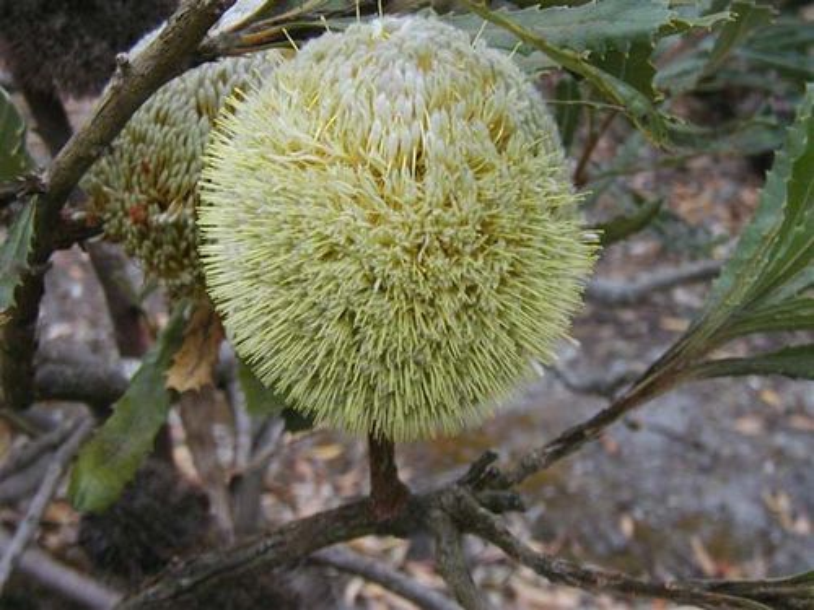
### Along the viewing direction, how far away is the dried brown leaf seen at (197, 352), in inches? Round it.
About 16 inches

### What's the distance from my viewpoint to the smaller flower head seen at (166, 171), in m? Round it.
About 0.37 meters

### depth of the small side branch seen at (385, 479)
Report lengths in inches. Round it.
About 15 inches

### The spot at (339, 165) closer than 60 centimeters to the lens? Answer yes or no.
Yes

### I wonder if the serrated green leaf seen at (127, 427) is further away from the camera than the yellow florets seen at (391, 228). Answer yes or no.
Yes

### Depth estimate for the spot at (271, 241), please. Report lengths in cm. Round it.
About 32 centimeters

